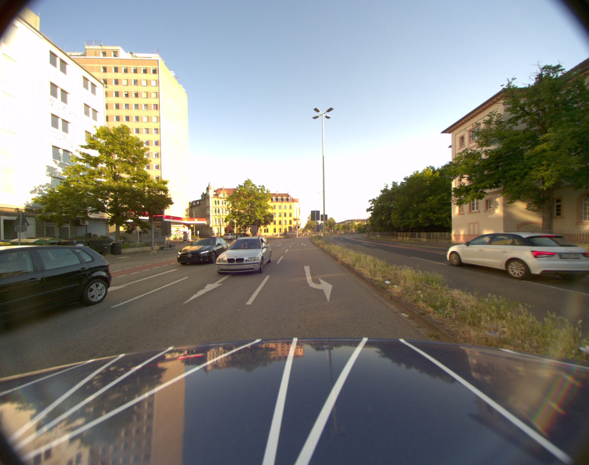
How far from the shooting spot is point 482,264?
733cm

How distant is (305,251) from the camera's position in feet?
56.4

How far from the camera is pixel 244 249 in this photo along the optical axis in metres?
9.69

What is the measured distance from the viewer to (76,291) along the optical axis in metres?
4.33

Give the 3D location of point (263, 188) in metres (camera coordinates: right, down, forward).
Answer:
(-8.95, -12.99, 57.94)

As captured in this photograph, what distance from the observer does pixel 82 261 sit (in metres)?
4.74

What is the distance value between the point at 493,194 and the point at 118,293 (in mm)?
26271

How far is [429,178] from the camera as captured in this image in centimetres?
3064

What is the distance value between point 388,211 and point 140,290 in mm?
38679

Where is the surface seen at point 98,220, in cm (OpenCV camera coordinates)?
(-2134, -151, 2235)

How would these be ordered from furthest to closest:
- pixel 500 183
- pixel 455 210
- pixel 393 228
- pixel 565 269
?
1. pixel 393 228
2. pixel 455 210
3. pixel 500 183
4. pixel 565 269

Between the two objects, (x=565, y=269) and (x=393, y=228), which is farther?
(x=393, y=228)

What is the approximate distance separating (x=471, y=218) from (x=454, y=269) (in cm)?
1618

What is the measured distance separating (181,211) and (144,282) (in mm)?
55206

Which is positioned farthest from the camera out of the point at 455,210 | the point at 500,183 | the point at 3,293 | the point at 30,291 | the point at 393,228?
the point at 393,228

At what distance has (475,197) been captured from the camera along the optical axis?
666 inches

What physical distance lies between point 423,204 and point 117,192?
3306cm

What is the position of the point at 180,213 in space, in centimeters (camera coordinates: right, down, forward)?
(-3085, -579, 5518)

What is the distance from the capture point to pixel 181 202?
56336mm

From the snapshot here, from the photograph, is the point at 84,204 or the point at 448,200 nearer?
the point at 84,204

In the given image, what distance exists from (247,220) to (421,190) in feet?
129

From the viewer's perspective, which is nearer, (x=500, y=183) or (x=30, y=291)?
(x=30, y=291)

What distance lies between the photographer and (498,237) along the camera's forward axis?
700 inches
